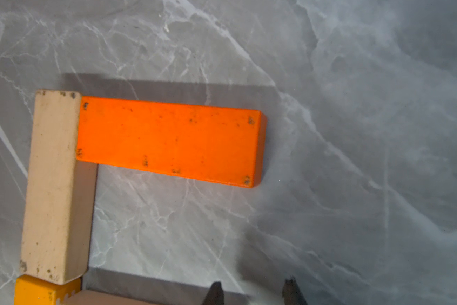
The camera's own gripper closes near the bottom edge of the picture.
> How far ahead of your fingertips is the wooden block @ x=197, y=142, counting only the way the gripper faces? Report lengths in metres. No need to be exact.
0.03
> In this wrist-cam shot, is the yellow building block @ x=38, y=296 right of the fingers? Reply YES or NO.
NO
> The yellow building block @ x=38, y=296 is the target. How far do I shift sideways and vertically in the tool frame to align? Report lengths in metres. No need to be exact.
left 0.11 / down 0.02
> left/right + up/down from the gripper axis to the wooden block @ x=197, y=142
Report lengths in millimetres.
left 24 / up 50
